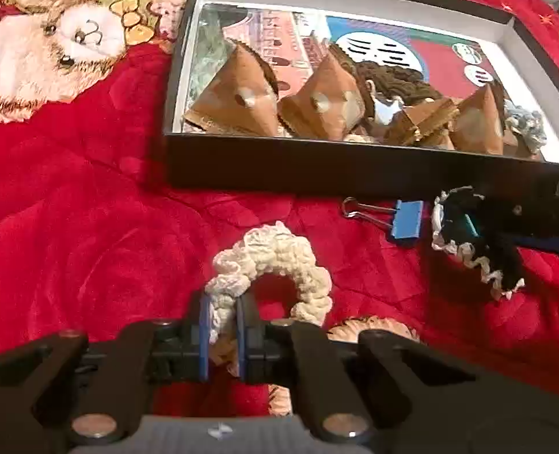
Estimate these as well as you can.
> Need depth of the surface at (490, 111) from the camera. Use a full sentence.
Along the camera's viewing axis, the surface at (490, 111) is 23.0cm out.
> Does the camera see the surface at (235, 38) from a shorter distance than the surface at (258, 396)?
No
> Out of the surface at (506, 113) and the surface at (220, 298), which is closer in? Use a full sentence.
Of the surface at (506, 113) and the surface at (220, 298), the one in front from the camera's view is the surface at (220, 298).
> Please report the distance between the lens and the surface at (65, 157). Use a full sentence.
The z-distance from the camera to the surface at (65, 157) is 22.0cm.
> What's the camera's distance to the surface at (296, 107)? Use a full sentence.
The camera sees the surface at (296, 107) at a depth of 24.1cm.
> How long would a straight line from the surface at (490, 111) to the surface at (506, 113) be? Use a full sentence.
Between the surface at (490, 111) and the surface at (506, 113), the distance is 3.7cm.
